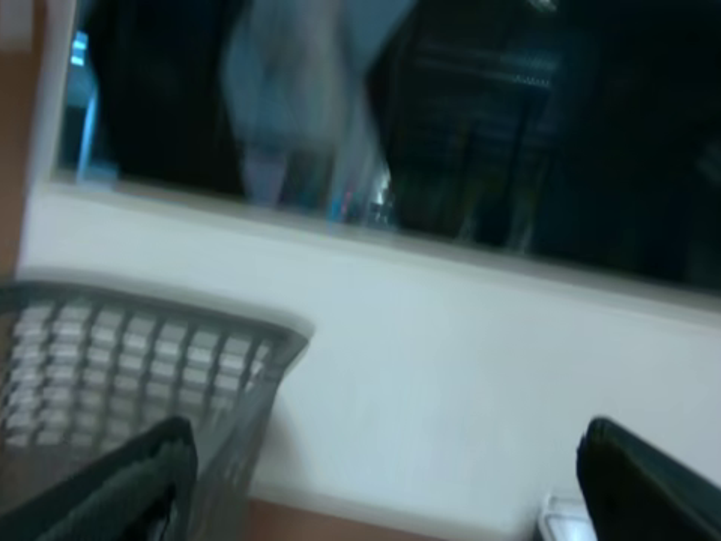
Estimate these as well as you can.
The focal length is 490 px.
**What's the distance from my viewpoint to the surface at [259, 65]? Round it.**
69 centimetres

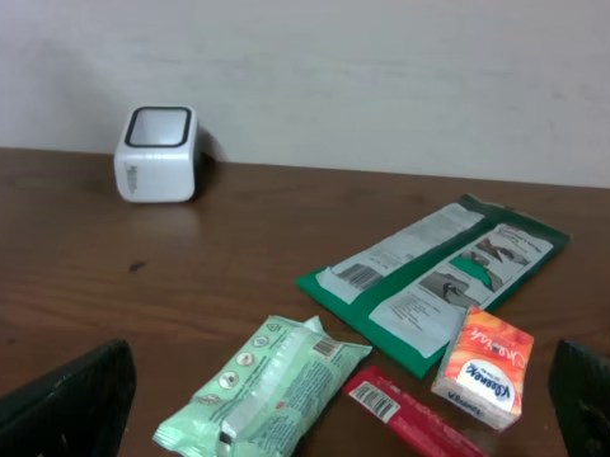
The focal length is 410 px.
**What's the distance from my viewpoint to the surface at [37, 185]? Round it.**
55 centimetres

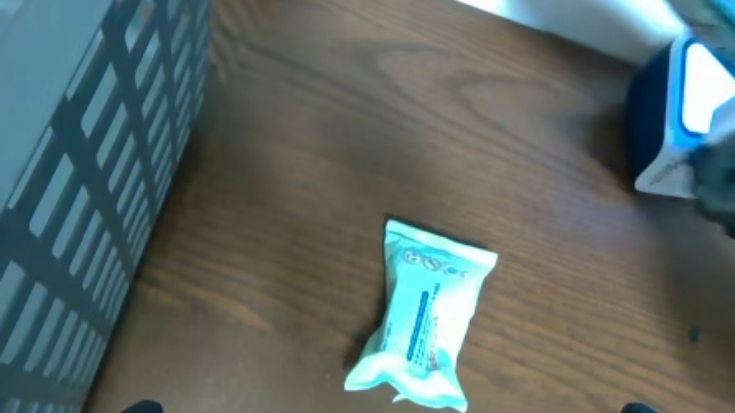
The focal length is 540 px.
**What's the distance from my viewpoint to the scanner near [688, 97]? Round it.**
44 centimetres

